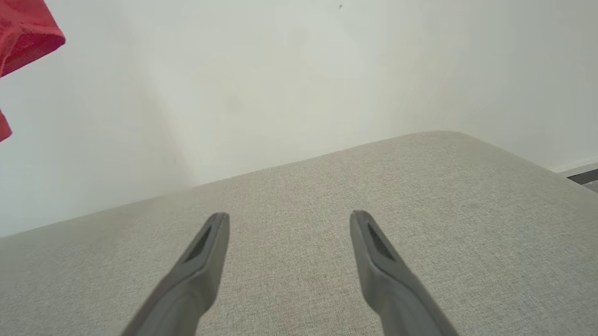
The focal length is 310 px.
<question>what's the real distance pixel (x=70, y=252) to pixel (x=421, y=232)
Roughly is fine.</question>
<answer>39 cm</answer>
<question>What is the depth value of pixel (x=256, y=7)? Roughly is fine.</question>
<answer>57 cm</answer>
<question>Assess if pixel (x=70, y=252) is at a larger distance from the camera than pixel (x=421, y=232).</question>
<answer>yes</answer>
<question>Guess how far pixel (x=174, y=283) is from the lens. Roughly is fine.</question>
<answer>8 cm</answer>
